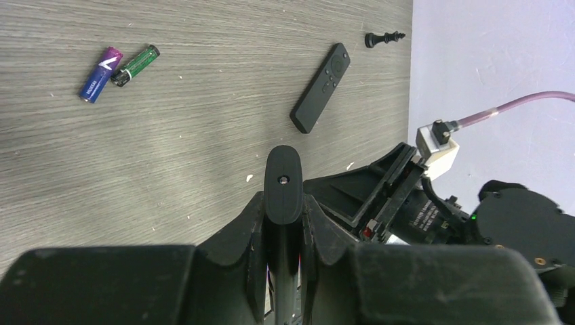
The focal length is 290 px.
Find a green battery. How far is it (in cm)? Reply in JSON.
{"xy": [137, 64], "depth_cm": 22.5}
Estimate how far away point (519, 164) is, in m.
0.61
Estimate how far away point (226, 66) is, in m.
0.30
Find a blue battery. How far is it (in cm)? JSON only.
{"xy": [99, 66], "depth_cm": 20.7}
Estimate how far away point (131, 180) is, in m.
0.24
